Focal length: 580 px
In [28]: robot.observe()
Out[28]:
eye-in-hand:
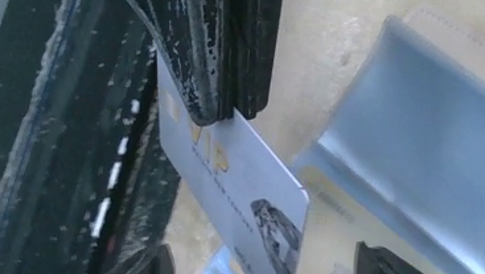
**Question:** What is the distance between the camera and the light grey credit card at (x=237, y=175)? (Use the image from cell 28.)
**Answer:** Around 15.5 cm

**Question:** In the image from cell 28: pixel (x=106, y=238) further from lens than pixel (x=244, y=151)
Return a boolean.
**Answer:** True

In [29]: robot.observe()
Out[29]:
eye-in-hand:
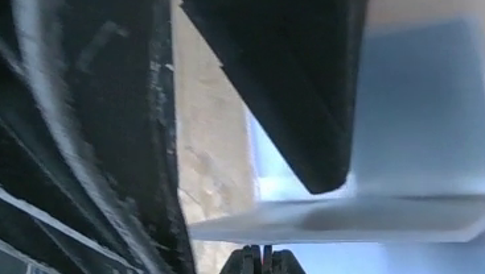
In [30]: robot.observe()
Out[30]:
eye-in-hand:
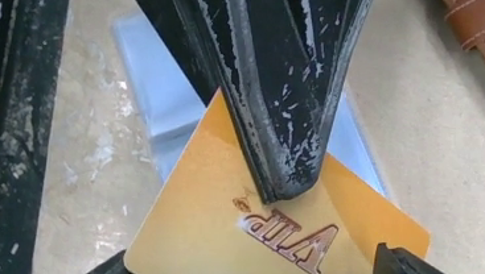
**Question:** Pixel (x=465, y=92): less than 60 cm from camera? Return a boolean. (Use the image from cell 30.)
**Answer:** True

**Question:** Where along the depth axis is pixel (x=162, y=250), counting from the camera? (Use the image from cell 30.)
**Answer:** Around 13.4 cm

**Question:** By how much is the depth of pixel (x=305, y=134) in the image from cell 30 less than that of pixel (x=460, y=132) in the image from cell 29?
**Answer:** 3.9 cm

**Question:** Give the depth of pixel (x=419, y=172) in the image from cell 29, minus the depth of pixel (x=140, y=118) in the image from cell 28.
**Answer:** -9.5 cm

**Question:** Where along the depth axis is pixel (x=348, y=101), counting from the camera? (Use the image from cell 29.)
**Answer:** Around 15.9 cm

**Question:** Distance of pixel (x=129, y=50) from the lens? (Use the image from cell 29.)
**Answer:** Around 8.2 cm

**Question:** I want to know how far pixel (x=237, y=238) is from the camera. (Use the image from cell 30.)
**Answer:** Around 14.3 cm

